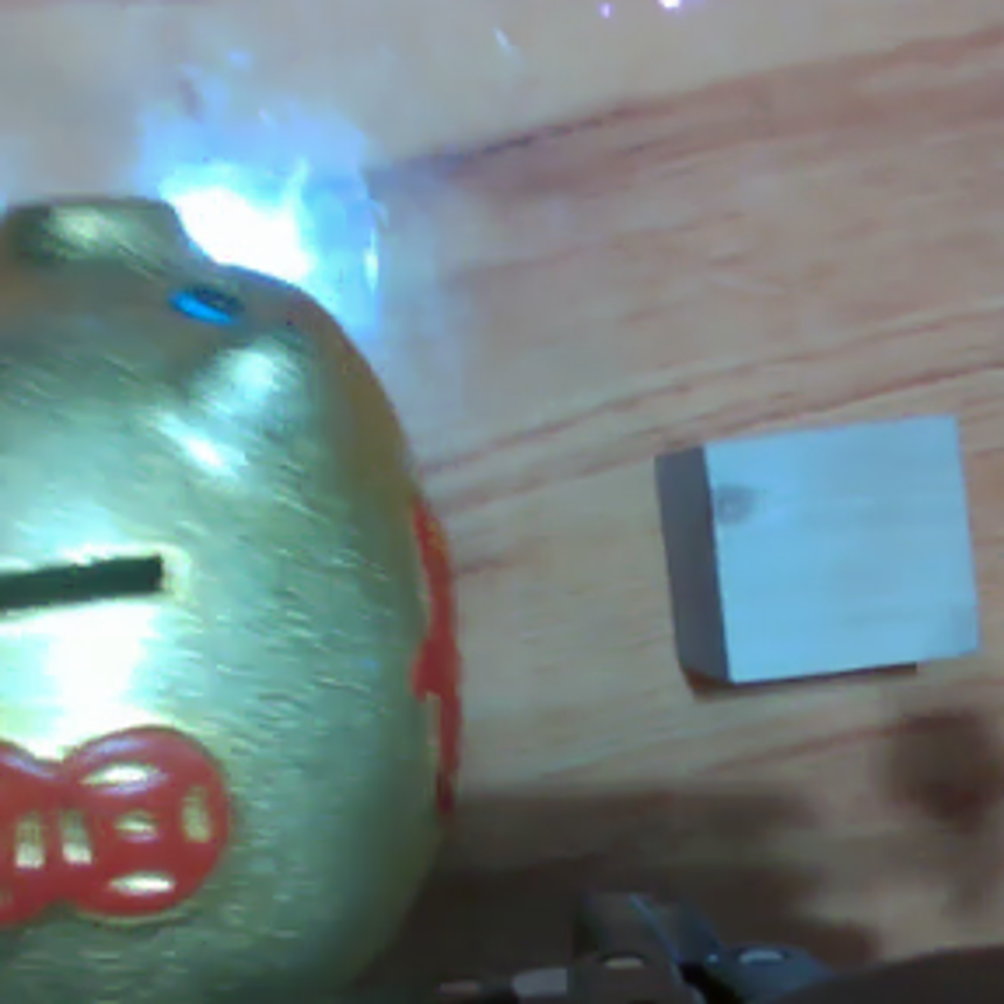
The width across the small pale wooden cube works out to 6.2 cm.
Between the small pale wooden cube at pixel column 823, row 547 and the shiny golden piggy bank at pixel column 82, row 634, the distance is 15.4 cm.
The camera sees the shiny golden piggy bank at a depth of 23.8 cm.
The z-distance from the camera to the small pale wooden cube is 31.4 cm.
